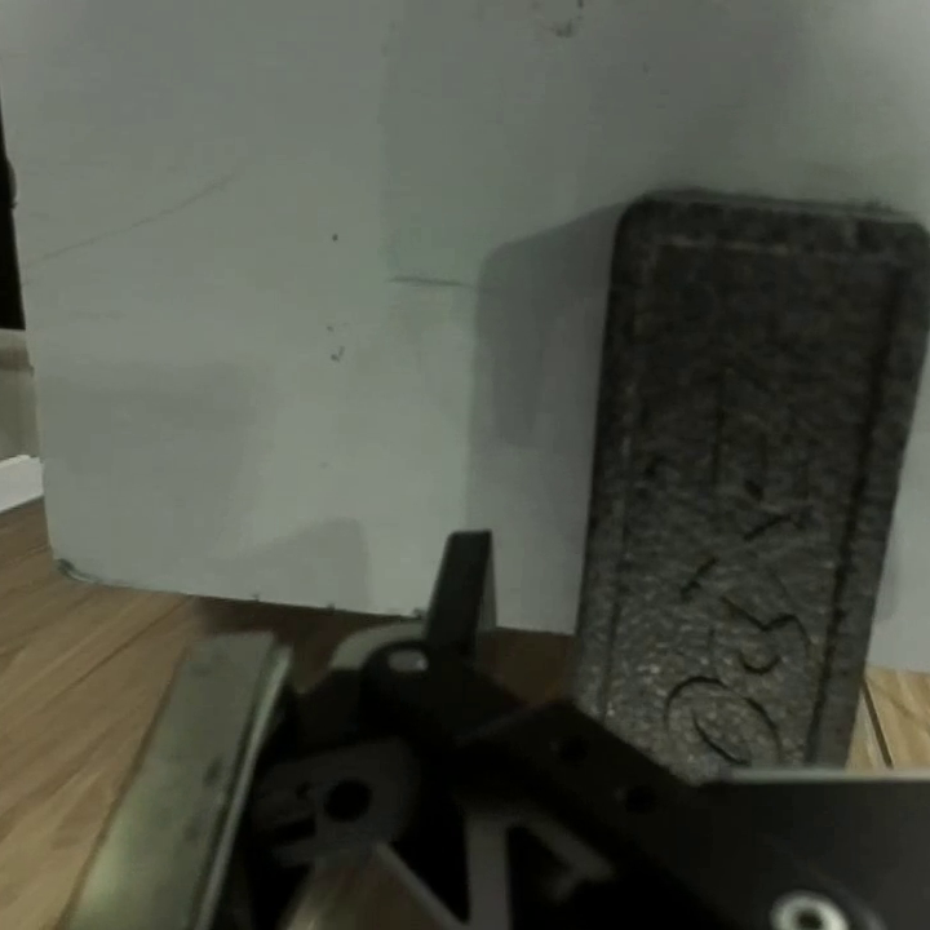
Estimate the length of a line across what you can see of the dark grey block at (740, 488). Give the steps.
Real size ≈ 5.2 cm
Opposite edges: (594, 472), (892, 505)
Size in the image = √((892 - 594)² + (505 - 472)²) = 300 px
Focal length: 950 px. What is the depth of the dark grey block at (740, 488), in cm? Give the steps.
Distance = focal length × real size / size in the image = 950 × 5.2 / 300 = 16.5 cm
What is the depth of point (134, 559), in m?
0.21
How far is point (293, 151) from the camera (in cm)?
18.3
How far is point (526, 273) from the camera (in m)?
0.18
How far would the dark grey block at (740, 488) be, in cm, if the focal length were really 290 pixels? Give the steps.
Distance = focal length × real size / size in the image = 290 × 5.2 / 300 = 5.0 cm
